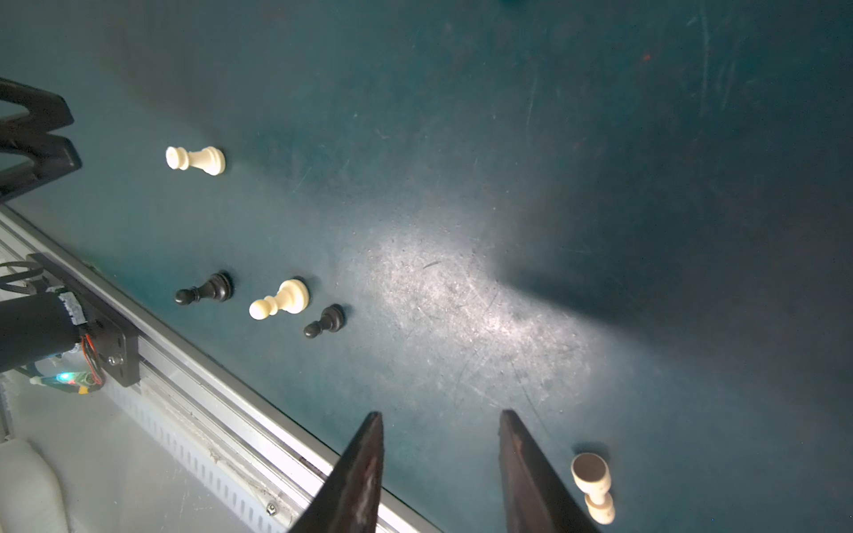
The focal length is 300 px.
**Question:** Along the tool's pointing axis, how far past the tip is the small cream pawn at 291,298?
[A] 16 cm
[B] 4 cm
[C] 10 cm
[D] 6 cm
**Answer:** [C]

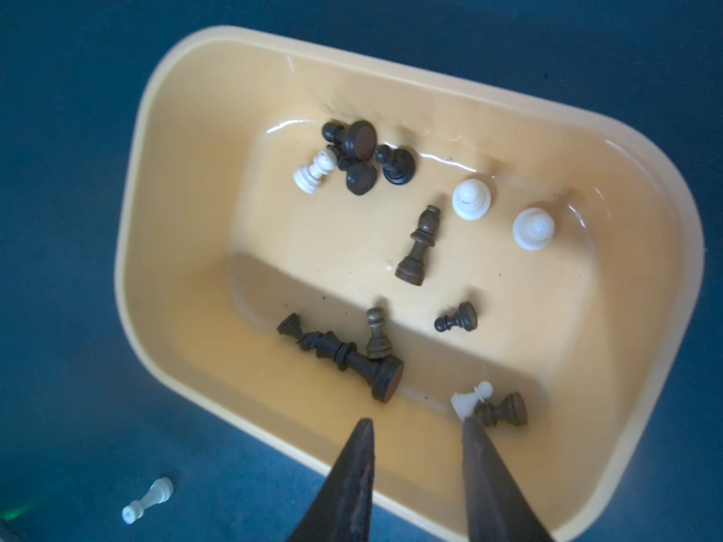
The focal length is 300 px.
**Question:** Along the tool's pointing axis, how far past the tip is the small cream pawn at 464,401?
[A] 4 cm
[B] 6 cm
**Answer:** [B]

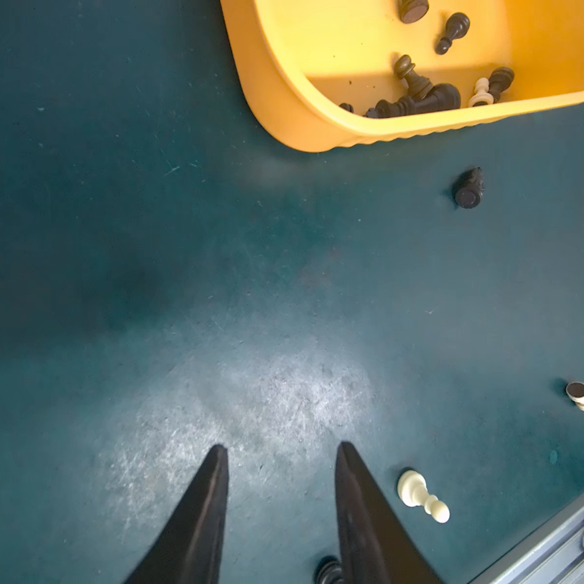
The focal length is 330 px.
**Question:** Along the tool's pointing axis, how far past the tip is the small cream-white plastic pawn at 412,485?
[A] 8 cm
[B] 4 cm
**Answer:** [A]

